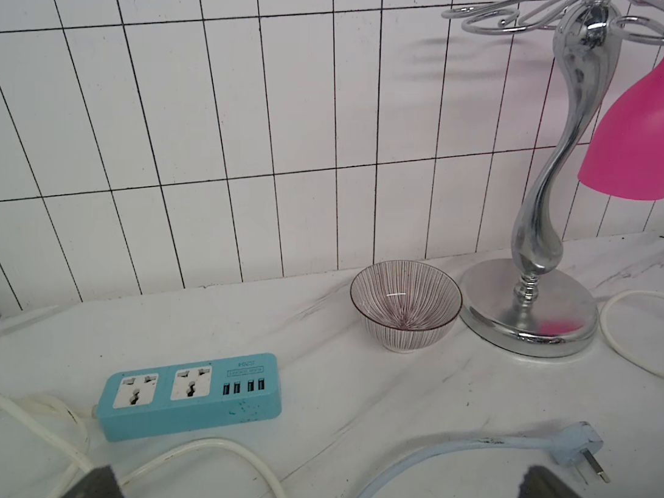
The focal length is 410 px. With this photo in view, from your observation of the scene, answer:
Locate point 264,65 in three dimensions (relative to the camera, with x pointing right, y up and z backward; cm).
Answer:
(-7.1, 18.1, -42.9)

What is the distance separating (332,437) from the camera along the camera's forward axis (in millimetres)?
352

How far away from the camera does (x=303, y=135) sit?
1.552 feet

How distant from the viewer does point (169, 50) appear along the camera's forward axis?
1.326 feet

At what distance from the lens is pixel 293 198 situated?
1.661ft

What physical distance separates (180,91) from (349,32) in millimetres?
187

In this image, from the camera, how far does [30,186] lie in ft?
1.434

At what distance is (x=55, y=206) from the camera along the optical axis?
45.1cm

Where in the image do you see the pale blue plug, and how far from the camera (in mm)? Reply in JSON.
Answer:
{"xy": [578, 444], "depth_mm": 343}

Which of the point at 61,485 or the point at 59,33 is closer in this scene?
the point at 61,485

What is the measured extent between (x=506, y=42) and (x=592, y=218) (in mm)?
282

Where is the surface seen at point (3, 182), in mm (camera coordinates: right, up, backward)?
(-361, 69, -429)

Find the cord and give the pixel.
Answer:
[367, 492]

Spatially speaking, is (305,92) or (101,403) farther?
(305,92)

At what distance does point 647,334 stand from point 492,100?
0.292m

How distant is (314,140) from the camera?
47.8 cm

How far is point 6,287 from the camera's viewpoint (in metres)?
0.481

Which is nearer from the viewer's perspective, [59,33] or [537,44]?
[59,33]

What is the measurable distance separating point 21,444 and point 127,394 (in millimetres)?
99
